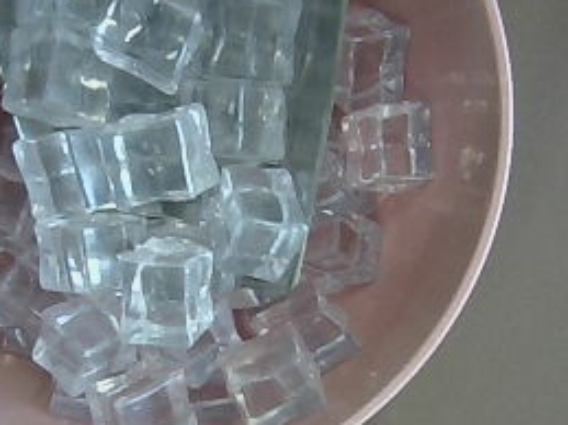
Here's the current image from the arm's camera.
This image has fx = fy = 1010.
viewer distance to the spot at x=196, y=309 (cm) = 27.3
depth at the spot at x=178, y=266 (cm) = 27.0
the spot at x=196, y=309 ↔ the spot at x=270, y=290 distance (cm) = 2.3
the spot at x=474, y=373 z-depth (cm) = 36.6
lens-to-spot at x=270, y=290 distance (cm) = 28.4
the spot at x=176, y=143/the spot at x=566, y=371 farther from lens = spot at x=566, y=371
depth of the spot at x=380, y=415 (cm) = 36.2
